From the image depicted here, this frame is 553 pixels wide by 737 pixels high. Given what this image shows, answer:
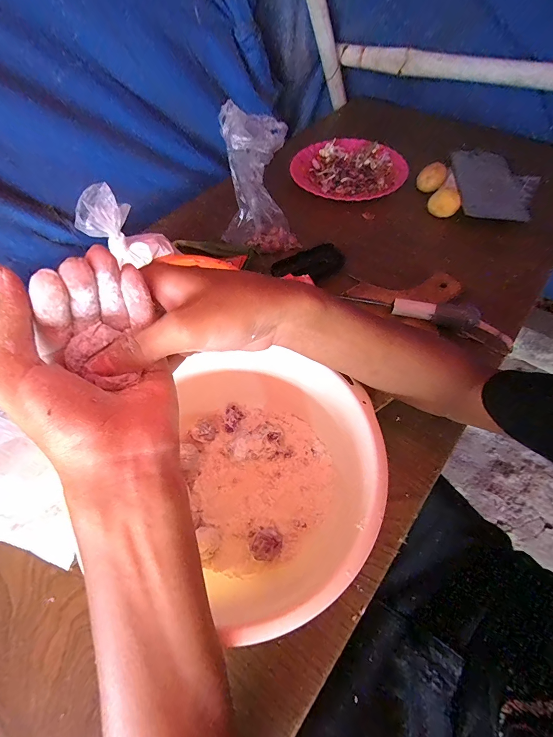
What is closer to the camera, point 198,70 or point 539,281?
point 198,70

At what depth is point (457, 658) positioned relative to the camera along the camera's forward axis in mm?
350

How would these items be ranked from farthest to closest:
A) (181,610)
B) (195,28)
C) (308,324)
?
(195,28)
(308,324)
(181,610)

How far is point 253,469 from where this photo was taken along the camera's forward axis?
35.9 centimetres

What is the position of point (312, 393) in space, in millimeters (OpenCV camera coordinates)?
(38, 26, 344)

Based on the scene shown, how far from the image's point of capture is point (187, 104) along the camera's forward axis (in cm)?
68.9

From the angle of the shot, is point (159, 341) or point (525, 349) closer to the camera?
point (159, 341)

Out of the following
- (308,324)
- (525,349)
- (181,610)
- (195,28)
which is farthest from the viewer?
(525,349)

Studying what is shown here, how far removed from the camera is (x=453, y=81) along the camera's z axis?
0.735 m

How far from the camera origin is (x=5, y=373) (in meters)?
0.156

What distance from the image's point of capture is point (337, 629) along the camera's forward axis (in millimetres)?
288

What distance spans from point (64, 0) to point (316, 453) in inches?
29.78

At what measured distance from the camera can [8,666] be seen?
28.3 cm

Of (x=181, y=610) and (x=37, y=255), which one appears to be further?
(x=37, y=255)

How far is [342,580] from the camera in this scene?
22.5 centimetres

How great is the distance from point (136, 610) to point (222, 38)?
0.928 m

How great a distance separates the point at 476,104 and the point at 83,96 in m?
0.827

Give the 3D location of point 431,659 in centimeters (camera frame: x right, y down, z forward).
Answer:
(16.8, 31.7, 35.9)

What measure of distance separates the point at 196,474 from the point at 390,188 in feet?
1.917

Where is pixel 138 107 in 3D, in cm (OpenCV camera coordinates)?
(-26.8, -50.8, 64.4)

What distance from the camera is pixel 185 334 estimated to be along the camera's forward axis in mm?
183

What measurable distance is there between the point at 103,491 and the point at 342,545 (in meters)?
0.174

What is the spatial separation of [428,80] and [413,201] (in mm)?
417
